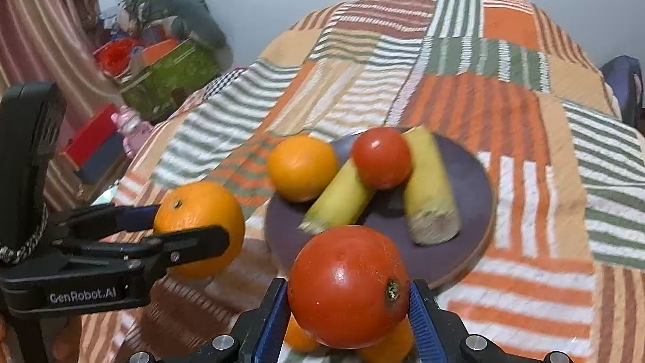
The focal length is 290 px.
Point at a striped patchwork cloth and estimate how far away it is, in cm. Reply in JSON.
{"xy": [587, 270], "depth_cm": 16.2}
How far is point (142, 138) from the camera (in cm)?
81.2
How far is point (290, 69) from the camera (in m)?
0.463
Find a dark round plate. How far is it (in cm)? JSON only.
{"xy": [435, 264], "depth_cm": 18.9}
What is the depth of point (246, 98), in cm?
43.0
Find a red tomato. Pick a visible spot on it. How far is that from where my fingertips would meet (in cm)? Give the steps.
Where the fingertips would meet: at (349, 296), depth ≈ 12.9 cm
Red tomato: at (379, 153), depth ≈ 20.2 cm
Forward = object depth - fingertip depth = 20.2 - 12.9 = 7.3 cm
Right of the fingertips ≈ 2.2 cm
Down from the fingertips ≈ -8.0 cm
Distance = sqrt(forward^2 + right^2 + down^2) = sqrt(7.3^2 + 2.2^2 + (-8.0)^2) = 11.1 cm
